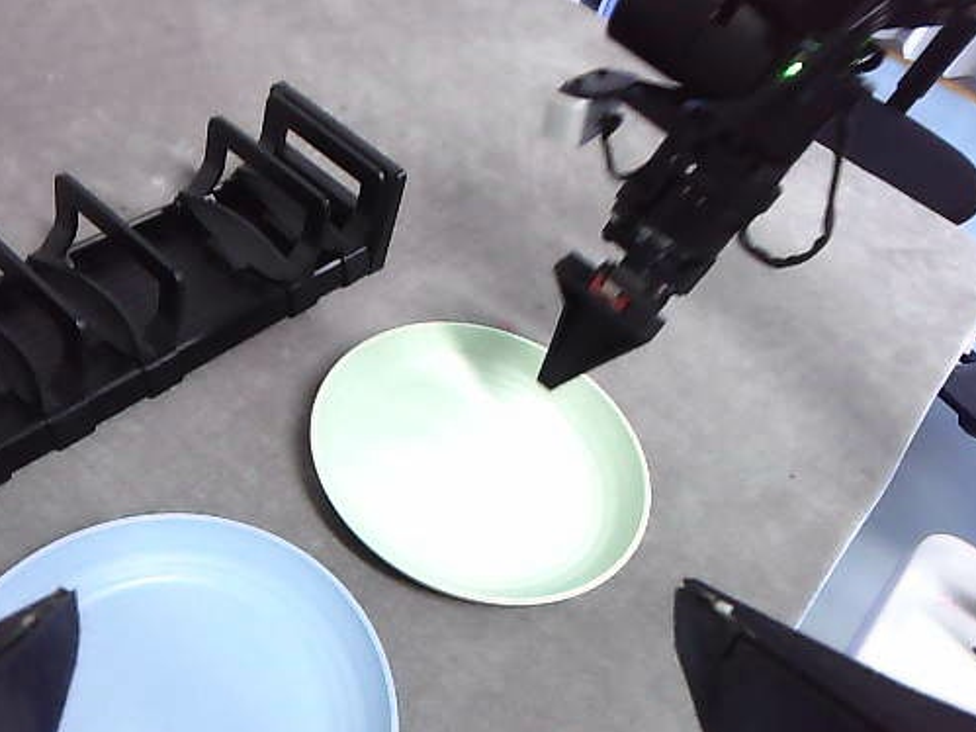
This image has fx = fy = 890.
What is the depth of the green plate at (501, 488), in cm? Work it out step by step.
True size ≈ 20.2 cm
Edges: (335, 367), (623, 562)
Size in pixels = √((623 - 335)² + (562 - 367)²) = 348 px
Depth = focal length × true size / size in pixels = 890 × 20.2 / 348 = 51.7 cm
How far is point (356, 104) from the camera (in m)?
0.742
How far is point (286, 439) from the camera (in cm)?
51.3
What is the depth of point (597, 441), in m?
0.555
